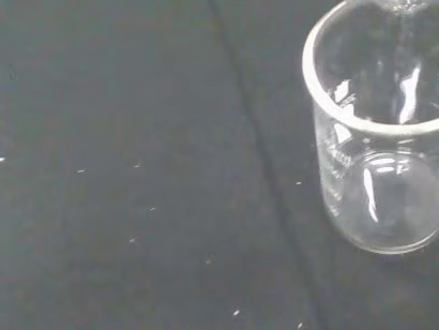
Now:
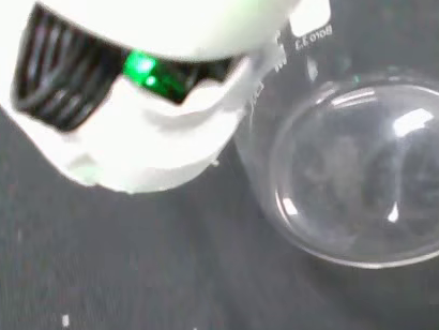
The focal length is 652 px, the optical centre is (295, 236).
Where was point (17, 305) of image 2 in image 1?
[208, 304]
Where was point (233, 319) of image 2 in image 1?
[318, 316]
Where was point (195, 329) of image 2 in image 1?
[298, 321]
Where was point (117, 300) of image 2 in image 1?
[258, 302]
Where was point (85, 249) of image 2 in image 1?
[239, 270]
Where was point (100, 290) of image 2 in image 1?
[249, 296]
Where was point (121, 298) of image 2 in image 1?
[260, 301]
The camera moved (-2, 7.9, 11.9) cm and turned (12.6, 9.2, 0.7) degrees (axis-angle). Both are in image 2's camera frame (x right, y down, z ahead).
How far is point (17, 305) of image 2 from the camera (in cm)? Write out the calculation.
Match in image 1: (208, 304)
Lens distortion: small
Corrected for the turn = (208, 304) rotated by (-12.6, -9.2, -0.7) degrees = (92, 462)
Shift in y = 462 - 305 = 157 px
Pixels from centre = 462 - 236 = 226 px
Depth = (focal length × move down - pixels from centre × move ahead) / shift = (652 × 7.9 - 226 × 11.9) / 157 = (5150.8 - 2689.4) / 157 = 2461.4 / 157 = 15.7 cm
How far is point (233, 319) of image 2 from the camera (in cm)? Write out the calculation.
Match in image 1: (318, 316)
Lens distortion: small
Corrected for the turn = (318, 316) rotated by (-12.6, -9.2, -0.7) degrees = (213, 470)
Shift in y = 470 - 319 = 151 px
Pixels from centre = 470 - 236 = 234 px
Depth = (focal length × move down - pixels from centre × move ahead) / shift = (652 × 7.9 - 234 × 11.9) / 151 = (5150.8 - 2784.6) / 151 = 2366.2 / 151 = 15.7 cm
